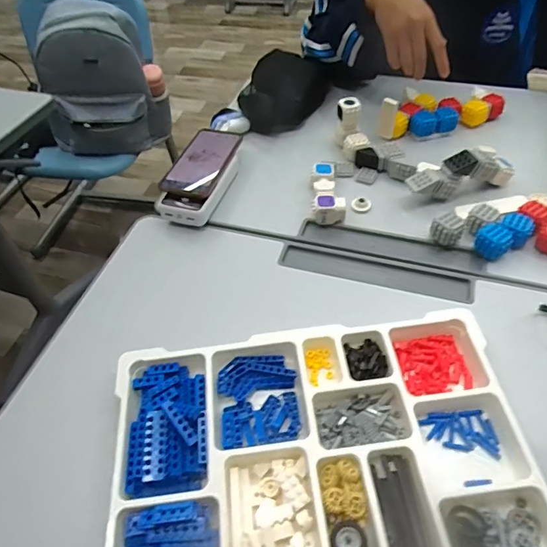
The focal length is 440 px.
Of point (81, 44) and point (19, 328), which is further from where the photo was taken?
point (19, 328)

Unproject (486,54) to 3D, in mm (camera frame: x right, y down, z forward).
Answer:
(411, -423, 852)

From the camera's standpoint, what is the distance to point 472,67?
86.9cm

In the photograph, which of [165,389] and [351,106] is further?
[351,106]

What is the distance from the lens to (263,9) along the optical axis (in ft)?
8.42

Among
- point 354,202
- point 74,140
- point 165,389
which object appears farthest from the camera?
point 74,140

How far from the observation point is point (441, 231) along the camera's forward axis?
56.0cm

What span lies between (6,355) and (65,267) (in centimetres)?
34.8

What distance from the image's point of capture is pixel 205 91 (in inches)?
78.30

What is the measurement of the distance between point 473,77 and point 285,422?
790 mm

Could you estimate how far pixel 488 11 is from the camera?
802mm

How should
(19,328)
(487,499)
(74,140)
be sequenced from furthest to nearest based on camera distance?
(19,328) → (74,140) → (487,499)

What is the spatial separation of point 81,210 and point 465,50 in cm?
129.0

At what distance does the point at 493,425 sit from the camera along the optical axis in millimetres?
433

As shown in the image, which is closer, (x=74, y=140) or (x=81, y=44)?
(x=81, y=44)

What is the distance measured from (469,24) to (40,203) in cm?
145.9

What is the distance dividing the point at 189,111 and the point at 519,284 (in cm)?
170.9

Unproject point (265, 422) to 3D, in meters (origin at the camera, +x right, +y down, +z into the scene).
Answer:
(-0.008, 0.147, 0.443)

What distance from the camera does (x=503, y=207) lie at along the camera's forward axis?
0.59 meters

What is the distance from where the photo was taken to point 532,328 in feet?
1.63

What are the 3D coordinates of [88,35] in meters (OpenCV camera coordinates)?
(-0.399, -0.514, 0.948)

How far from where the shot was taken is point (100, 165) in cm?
122.3

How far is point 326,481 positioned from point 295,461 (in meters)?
0.03
